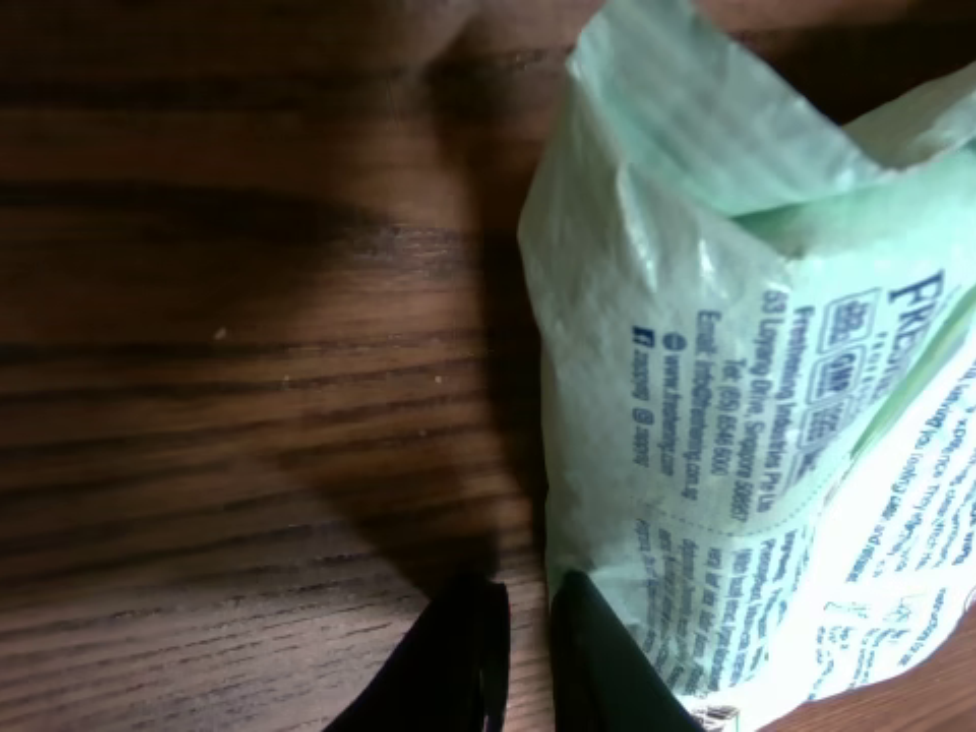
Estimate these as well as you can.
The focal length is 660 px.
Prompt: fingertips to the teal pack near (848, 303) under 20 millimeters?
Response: no

